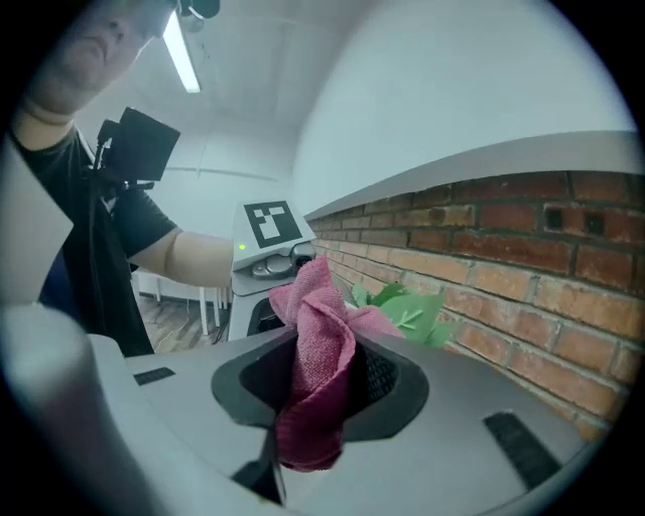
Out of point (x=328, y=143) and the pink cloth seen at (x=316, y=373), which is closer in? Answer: Going with the pink cloth seen at (x=316, y=373).
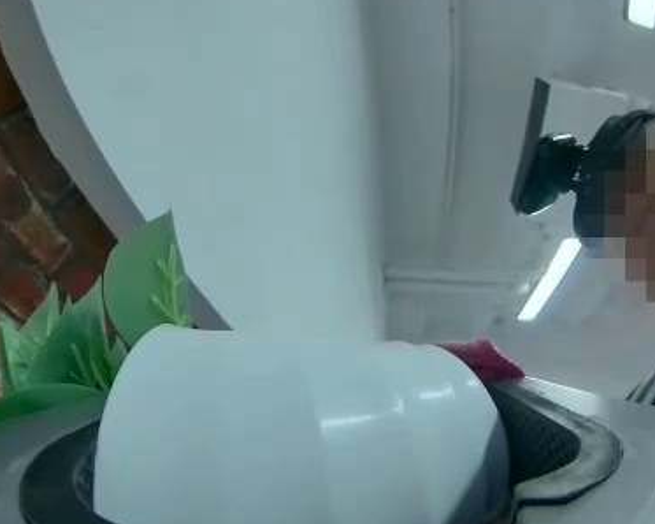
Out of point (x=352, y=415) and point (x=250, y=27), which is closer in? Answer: Going with point (x=352, y=415).
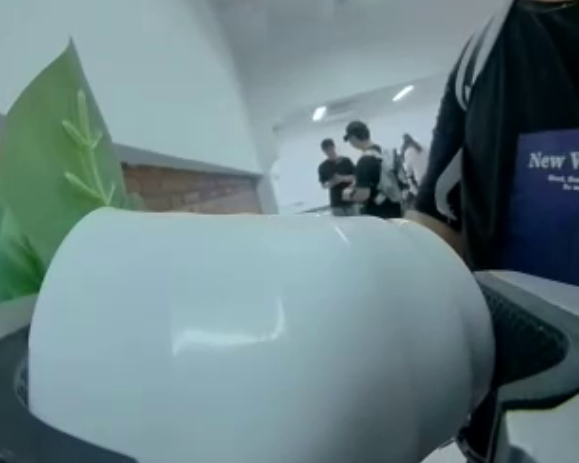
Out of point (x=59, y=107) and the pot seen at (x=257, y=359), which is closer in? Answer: Going with the pot seen at (x=257, y=359).
